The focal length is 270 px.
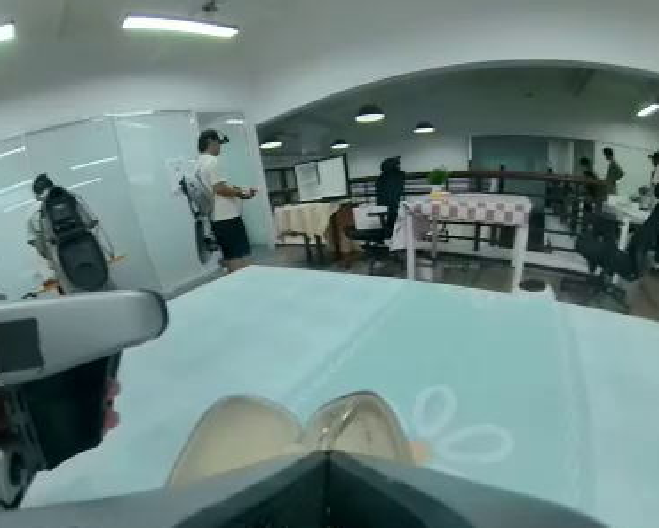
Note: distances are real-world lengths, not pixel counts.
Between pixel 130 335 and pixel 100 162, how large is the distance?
12.586 ft

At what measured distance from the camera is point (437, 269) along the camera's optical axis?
2.652 metres

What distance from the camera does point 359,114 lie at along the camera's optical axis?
4738 mm

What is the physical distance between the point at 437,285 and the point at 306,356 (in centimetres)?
29.5

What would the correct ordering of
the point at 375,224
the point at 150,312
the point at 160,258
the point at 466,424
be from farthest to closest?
the point at 160,258, the point at 375,224, the point at 466,424, the point at 150,312

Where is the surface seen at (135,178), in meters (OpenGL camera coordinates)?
(-2.384, 1.163, -2.973)

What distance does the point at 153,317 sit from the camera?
0.109m

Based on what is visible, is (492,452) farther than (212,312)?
No

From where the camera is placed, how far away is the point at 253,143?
14.158 ft

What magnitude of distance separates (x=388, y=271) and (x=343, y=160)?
1.158 m

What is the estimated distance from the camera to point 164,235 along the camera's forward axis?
3.308m

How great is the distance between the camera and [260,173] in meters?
4.477

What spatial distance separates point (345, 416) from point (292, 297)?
0.338m

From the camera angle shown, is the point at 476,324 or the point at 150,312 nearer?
the point at 150,312

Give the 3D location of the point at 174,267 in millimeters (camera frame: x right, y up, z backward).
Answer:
(-2129, 16, -3448)

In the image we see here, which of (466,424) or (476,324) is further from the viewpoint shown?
(476,324)

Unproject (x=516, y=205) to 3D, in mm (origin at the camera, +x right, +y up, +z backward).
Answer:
(1276, 454, -1671)

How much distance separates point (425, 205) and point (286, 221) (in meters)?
1.580

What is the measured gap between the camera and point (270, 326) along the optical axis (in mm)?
404

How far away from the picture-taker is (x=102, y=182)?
8.710 feet

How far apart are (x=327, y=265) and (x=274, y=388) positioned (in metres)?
2.817

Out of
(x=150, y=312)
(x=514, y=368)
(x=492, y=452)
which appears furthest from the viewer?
(x=514, y=368)

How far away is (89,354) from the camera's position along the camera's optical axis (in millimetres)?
87
